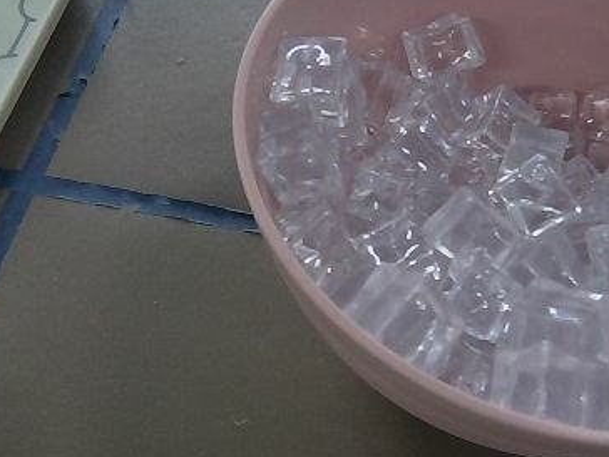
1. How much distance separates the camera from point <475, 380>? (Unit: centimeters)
~20.9 centimeters.
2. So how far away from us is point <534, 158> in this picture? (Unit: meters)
~0.257 meters.
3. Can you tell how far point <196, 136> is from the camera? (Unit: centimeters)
~34.2 centimeters.
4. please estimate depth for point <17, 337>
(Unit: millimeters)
~290 millimeters.
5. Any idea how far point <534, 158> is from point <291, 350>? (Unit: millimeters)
~112 millimeters.
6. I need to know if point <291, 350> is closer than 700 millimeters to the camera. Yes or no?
Yes.
